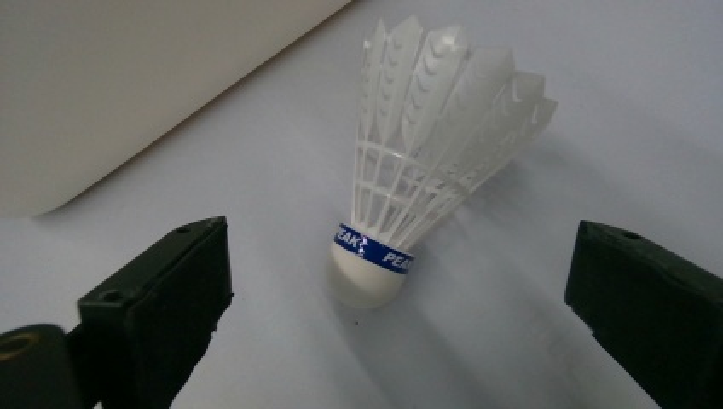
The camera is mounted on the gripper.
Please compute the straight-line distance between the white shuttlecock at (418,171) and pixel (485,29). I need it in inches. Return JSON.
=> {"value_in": 4.1}
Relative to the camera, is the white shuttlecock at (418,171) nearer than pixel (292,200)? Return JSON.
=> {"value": true}
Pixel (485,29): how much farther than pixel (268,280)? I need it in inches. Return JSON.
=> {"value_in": 1.1}
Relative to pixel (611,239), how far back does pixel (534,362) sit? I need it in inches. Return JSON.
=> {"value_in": 1.3}
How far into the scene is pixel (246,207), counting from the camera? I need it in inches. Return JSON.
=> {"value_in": 6.1}
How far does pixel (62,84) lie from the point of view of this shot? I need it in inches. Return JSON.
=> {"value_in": 5.0}
